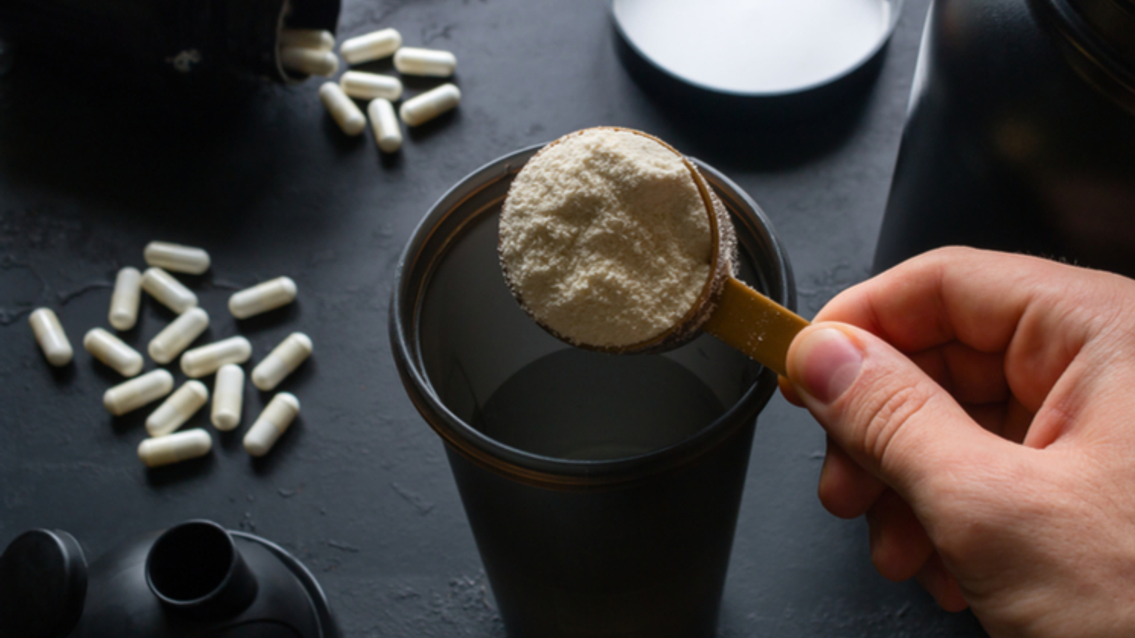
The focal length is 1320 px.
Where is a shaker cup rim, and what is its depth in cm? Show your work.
Location: (520, 459)
Edge pixels: (389, 322), (776, 376)
Apparent size = √((776 - 389)² + (376 - 322)²) = 391 px
Actual size ≈ 8.6 cm
Distance = focal length · actual size / apparent size = 1320 · 8.6 / 391 = 29.0 cm
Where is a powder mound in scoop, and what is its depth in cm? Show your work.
Location: (605, 238)
Edge pixels: (578, 131), (634, 343)
Apparent size = √((634 - 578)² + (343 - 131)²) = 219 px
Actual size ≈ 4.8 cm
Distance = focal length · actual size / apparent size = 1320 · 4.8 / 219 = 28.9 cm
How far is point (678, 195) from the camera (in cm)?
28.8
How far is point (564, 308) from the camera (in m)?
0.288
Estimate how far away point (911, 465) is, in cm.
28.8
